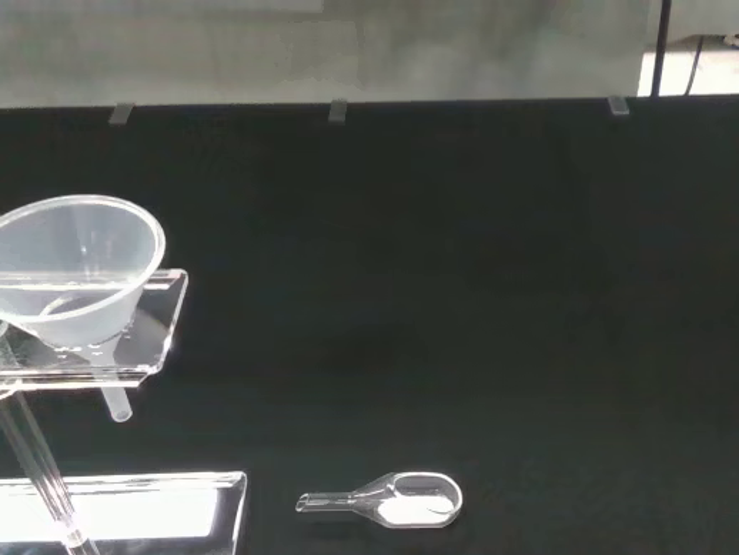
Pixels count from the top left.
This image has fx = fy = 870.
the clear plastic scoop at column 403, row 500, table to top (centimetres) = 1.7
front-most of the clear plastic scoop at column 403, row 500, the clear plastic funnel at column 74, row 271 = clear plastic funnel
